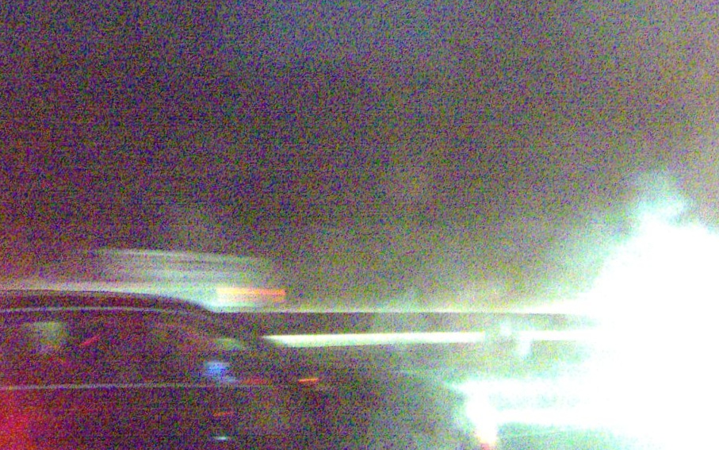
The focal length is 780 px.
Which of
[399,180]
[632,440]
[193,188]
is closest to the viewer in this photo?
[632,440]

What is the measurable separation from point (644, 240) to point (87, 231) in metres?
28.7

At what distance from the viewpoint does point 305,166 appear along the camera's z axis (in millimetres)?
30054

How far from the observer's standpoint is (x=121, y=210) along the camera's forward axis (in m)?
28.4

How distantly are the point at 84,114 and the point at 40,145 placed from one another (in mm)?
2388

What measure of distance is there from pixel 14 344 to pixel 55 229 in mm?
24301

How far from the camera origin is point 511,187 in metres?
35.6

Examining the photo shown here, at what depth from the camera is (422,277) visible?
3236cm

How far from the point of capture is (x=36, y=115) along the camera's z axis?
26.1 metres

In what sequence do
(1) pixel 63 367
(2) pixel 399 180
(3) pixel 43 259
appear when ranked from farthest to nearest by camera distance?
(2) pixel 399 180, (3) pixel 43 259, (1) pixel 63 367

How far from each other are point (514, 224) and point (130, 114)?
1740cm

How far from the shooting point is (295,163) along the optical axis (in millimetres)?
30048

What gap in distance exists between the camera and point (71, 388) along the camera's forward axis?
370cm

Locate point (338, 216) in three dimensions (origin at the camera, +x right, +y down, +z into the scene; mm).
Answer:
(-862, -324, 33047)

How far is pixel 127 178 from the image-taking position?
27.5m

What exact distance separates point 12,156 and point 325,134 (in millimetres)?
11174

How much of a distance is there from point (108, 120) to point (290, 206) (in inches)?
316

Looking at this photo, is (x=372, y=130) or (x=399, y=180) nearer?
(x=399, y=180)

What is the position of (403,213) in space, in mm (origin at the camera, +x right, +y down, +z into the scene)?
(1796, -444, 32040)

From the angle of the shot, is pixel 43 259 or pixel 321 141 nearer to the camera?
pixel 43 259

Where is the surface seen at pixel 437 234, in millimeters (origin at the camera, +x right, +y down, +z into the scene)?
(3210, 391, 32159)

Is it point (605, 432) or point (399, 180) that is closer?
point (605, 432)

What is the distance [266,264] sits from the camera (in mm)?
17768
